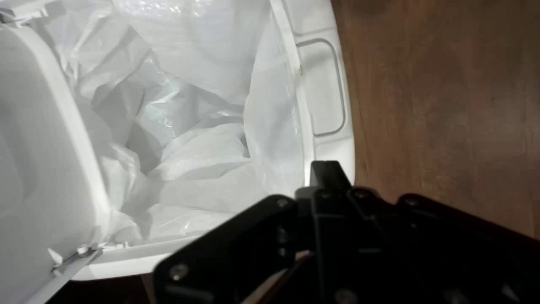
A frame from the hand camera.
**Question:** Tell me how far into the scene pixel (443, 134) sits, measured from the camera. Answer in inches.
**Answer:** 35.4 in

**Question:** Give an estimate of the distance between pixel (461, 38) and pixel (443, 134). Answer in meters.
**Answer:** 0.263 m

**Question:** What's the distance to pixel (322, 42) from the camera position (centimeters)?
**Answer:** 28.4 cm

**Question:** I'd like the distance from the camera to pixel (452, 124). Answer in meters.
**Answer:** 0.892 m

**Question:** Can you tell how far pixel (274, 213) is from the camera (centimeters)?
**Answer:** 11.3 cm

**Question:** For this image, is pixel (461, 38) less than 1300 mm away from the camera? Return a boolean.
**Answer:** True

